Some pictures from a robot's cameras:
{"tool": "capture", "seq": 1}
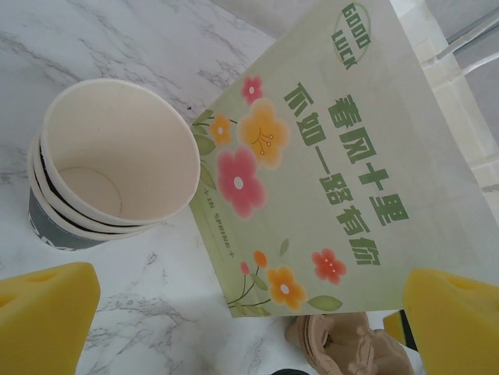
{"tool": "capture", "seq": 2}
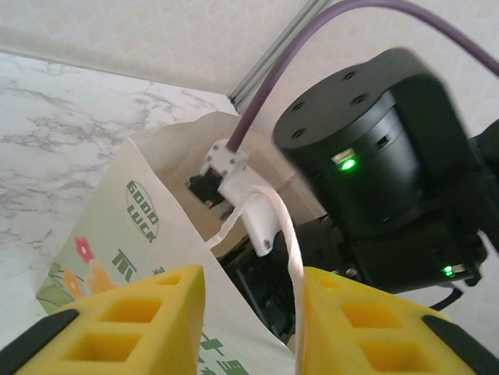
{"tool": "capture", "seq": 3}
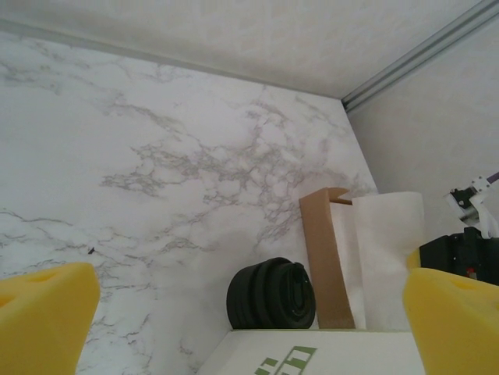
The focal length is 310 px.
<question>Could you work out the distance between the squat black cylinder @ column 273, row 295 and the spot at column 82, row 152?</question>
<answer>Roughly 24.0cm</answer>
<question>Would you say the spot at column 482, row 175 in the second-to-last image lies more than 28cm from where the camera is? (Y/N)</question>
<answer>N</answer>
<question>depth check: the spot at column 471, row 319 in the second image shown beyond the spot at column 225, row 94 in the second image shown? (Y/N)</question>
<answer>N</answer>
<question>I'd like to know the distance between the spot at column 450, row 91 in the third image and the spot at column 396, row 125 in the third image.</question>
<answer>Roughly 12.2cm</answer>
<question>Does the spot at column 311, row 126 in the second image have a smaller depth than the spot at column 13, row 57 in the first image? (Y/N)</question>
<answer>Y</answer>
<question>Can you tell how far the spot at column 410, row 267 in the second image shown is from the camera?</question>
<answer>Roughly 15.2cm</answer>
